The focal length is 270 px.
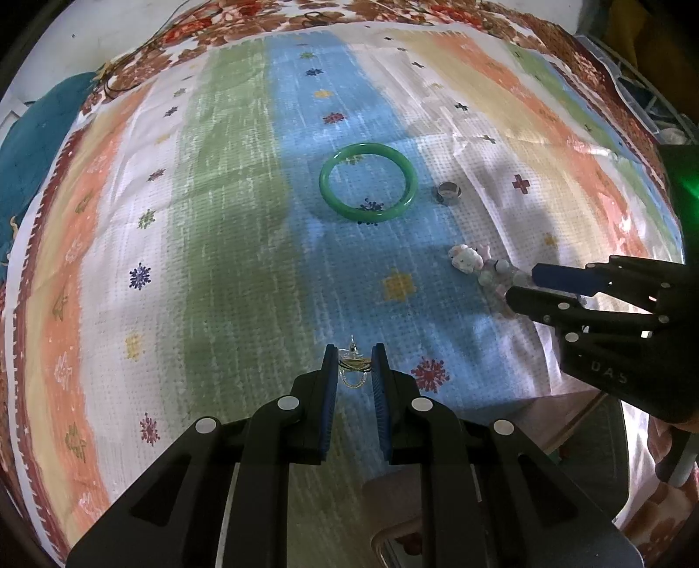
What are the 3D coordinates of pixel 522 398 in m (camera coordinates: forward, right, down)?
(0.144, 0.113, 0.074)

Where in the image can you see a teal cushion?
(39,131)

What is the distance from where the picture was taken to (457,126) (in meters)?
0.217

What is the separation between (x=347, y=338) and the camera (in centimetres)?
15.6

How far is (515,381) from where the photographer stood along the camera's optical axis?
14.7cm

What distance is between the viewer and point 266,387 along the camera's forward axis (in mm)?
142

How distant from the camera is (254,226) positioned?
0.593 feet

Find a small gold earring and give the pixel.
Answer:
[353,367]

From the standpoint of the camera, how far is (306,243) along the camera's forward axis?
0.583ft

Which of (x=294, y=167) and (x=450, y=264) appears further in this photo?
(x=294, y=167)

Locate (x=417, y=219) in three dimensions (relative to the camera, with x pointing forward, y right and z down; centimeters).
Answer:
(18.4, 4.5, -5.0)

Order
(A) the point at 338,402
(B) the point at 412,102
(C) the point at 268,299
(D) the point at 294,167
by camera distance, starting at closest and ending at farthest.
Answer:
1. (A) the point at 338,402
2. (C) the point at 268,299
3. (D) the point at 294,167
4. (B) the point at 412,102

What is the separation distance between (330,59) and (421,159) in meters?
0.230

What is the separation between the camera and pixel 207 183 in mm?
194

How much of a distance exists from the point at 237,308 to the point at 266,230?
59 millimetres

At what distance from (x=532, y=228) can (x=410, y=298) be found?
4.92 inches

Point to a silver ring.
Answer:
(448,192)

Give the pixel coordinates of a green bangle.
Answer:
(367,181)

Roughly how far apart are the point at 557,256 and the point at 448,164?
0.121 metres

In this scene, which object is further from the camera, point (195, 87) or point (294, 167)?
point (195, 87)

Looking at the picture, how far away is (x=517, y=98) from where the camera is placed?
25.8cm
